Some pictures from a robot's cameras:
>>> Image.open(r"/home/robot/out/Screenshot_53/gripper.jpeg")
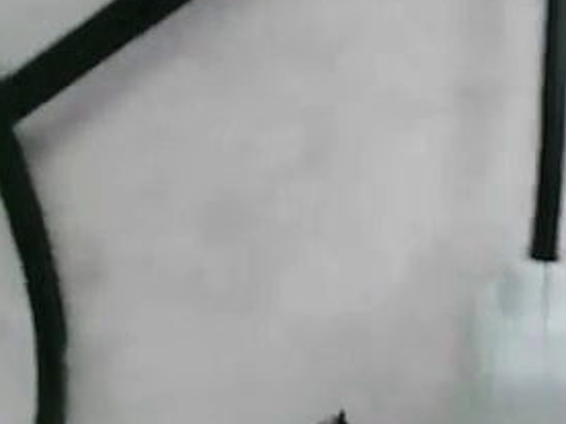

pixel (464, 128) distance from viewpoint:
117 mm
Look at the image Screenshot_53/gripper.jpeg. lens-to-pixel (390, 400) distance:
130 mm
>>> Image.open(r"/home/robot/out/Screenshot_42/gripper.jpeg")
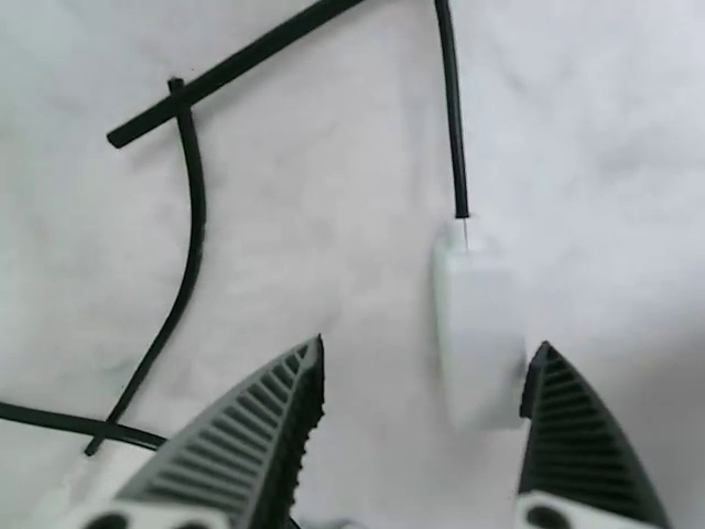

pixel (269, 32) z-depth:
121 mm
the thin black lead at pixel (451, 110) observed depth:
130 mm
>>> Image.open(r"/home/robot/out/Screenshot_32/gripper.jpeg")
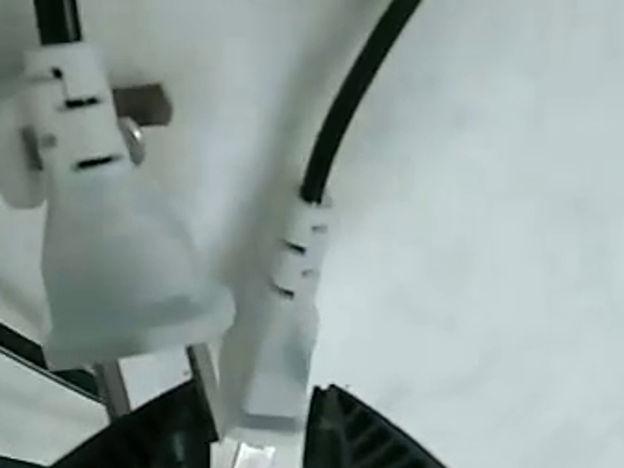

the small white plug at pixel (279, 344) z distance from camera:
127 mm
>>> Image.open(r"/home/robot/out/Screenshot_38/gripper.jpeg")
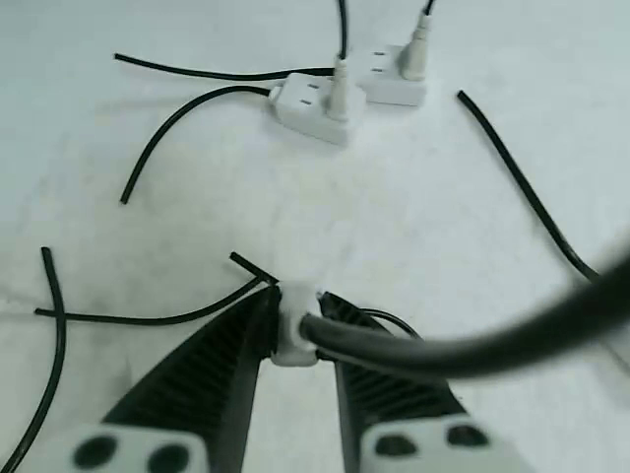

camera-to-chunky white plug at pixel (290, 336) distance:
125 mm
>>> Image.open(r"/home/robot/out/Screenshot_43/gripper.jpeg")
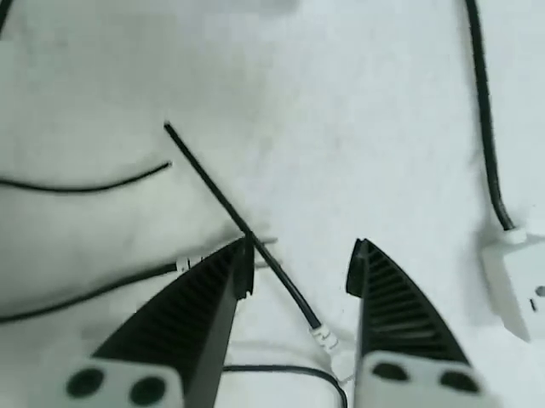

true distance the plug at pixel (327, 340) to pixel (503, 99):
150 mm
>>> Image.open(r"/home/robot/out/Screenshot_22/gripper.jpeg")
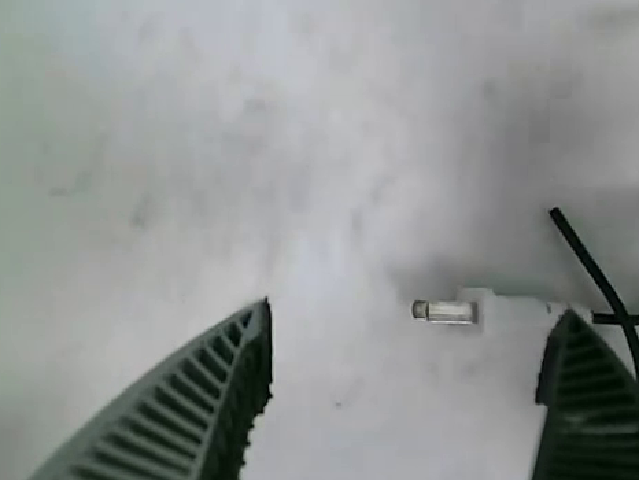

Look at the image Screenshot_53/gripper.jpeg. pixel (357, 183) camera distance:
121 mm
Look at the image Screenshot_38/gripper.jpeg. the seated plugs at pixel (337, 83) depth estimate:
227 mm
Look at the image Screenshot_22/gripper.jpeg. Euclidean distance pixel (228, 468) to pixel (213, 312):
99 mm
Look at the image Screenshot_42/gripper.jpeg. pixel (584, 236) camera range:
142 mm
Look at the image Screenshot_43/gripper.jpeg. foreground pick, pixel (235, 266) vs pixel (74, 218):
pixel (235, 266)
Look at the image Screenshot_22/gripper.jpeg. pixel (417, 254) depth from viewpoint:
196 mm
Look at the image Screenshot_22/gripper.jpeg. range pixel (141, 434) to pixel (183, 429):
6 mm
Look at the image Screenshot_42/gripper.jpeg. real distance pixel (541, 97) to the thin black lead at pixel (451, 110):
23 mm
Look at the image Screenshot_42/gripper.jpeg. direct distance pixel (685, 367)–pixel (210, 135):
160 mm
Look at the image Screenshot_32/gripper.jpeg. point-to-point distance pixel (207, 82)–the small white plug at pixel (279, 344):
40 mm
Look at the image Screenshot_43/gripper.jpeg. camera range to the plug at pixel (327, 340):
203 mm
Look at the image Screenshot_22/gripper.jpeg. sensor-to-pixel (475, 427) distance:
193 mm
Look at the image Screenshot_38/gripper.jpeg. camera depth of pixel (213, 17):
302 mm
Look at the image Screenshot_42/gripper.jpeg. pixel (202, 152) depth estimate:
135 mm
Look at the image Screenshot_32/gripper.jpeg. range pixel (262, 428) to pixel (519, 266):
47 mm
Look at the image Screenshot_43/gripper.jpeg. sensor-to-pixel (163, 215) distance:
191 mm
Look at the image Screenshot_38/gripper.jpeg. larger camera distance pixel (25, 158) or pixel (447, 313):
pixel (25, 158)
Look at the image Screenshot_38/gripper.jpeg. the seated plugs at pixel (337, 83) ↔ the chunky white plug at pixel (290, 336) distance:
148 mm
